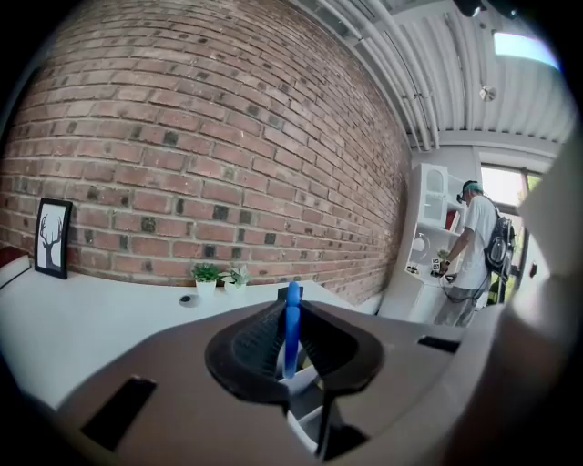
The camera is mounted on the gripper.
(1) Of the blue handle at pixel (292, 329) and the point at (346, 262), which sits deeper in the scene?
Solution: The more distant is the point at (346, 262).
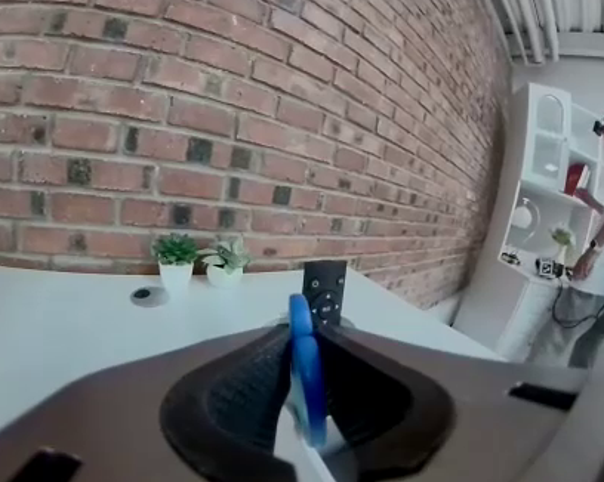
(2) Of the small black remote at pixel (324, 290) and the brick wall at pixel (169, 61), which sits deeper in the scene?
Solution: The more distant is the brick wall.
